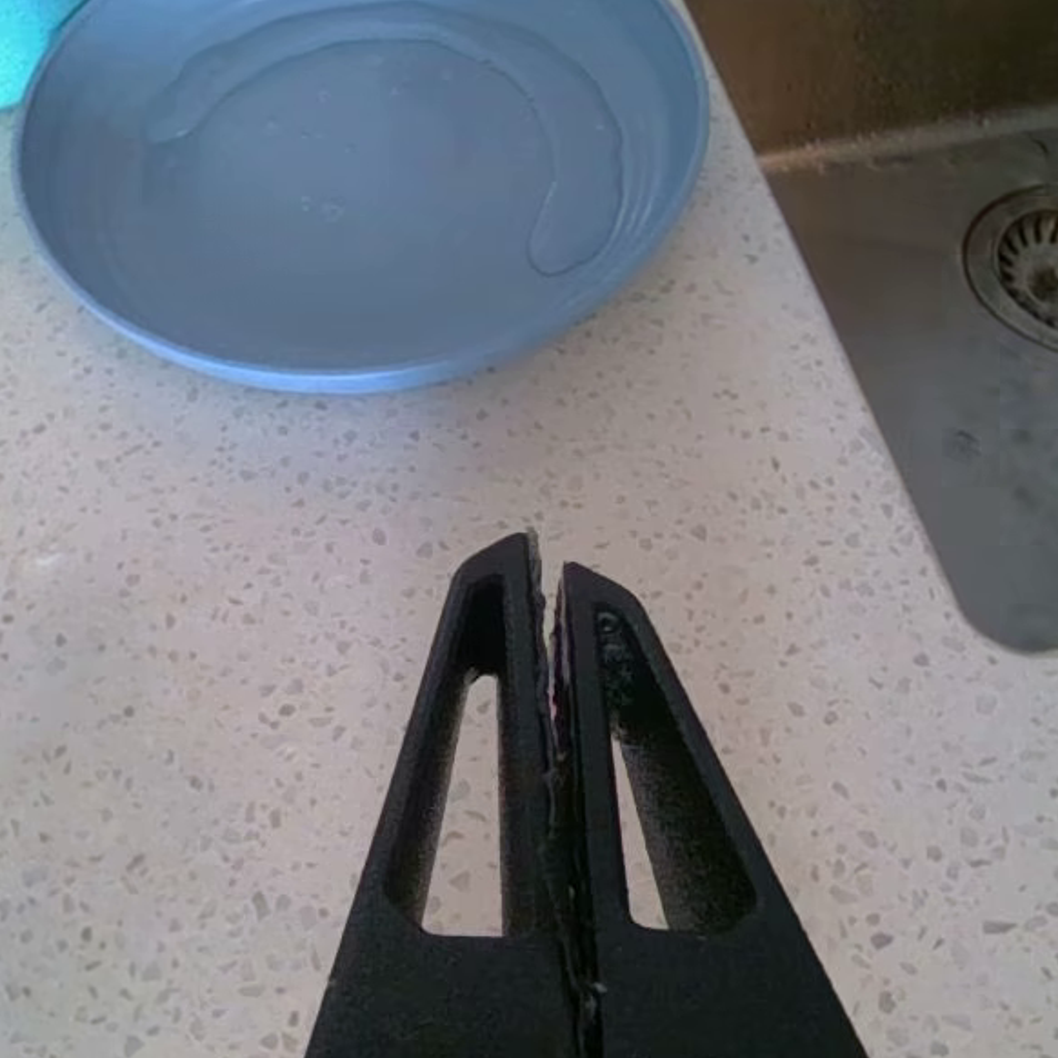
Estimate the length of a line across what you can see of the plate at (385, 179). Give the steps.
Real size ≈ 20.2 cm
Endpoints: (13, 179), (697, 179)
Size in pixels = 697 − 13 = 684 px
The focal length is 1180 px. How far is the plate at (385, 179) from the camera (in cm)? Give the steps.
Distance = focal length × real size ÷ size in pixels = 1180 × 20.2 ÷ 684 = 34.8 cm
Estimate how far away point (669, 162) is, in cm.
34.2
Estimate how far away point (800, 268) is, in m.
0.345
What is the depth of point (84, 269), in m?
0.345
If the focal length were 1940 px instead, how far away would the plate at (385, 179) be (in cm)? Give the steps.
Distance = focal length × real size ÷ size in pixels = 1940 × 20.2 ÷ 684 = 57.3 cm
